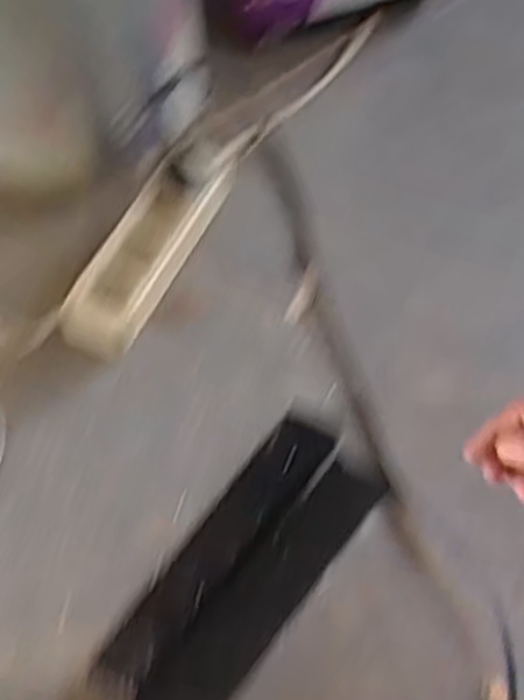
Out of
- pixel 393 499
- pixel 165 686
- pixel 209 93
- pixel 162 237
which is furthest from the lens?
pixel 209 93

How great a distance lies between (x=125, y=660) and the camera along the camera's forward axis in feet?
1.978

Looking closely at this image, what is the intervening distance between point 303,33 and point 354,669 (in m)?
0.666

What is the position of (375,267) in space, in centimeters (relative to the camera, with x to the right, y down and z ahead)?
(10.0, -7.2, 79.2)

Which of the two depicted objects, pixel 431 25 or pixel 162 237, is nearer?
pixel 162 237

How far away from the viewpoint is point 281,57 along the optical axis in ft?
3.142

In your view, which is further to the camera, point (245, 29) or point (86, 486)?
point (245, 29)

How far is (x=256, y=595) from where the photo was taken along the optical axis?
0.627 meters

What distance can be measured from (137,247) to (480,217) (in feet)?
0.999

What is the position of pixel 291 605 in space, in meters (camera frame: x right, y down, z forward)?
(0.021, 0.181, 0.627)

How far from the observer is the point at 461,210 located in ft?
2.687

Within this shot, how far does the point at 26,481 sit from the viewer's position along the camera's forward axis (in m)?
0.700

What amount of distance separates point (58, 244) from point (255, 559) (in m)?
0.428

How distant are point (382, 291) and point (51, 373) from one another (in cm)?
28.8

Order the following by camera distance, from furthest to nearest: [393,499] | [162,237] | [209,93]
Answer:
[209,93] → [162,237] → [393,499]

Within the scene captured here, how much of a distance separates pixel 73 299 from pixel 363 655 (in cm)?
37.5

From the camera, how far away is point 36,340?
763 mm

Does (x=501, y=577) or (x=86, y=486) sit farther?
(x=86, y=486)

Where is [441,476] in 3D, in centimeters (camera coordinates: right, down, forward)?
(13.5, 9.6, 66.6)

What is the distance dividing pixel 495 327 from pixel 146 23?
40.9 centimetres

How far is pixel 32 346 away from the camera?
29.96 inches

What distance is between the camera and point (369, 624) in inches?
24.40

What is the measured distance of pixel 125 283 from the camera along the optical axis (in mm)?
769
